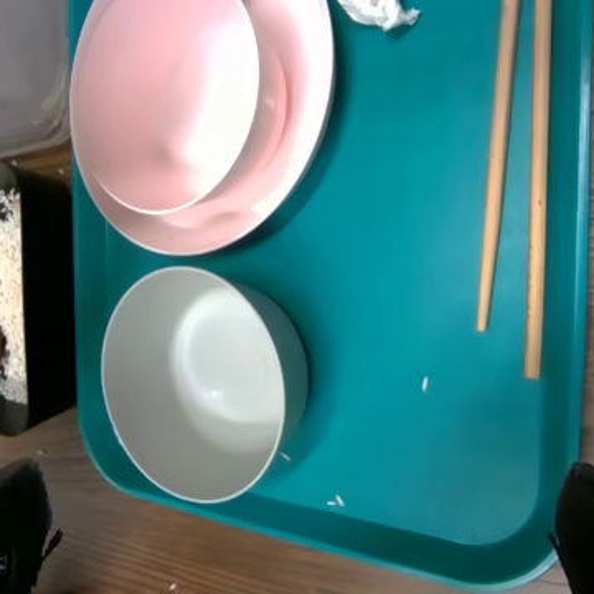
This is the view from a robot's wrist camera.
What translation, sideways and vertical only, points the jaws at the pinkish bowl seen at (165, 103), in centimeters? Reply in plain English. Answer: To center the pinkish bowl seen at (165, 103) on the tool axis, the gripper moves 8.2 cm left and 4.3 cm up.
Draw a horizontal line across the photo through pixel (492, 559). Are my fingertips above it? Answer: Yep.
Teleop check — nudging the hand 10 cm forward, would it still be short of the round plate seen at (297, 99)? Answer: yep
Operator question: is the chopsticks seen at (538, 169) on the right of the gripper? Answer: yep
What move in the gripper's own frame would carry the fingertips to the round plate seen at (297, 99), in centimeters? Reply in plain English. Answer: Using the gripper's own axes, the move from the fingertips to the round plate seen at (297, 99) is 0.3 cm left, 4.9 cm up and 21.1 cm forward.
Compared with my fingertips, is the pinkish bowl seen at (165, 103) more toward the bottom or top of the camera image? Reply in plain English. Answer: The pinkish bowl seen at (165, 103) is closer to the top edge than the fingertips.
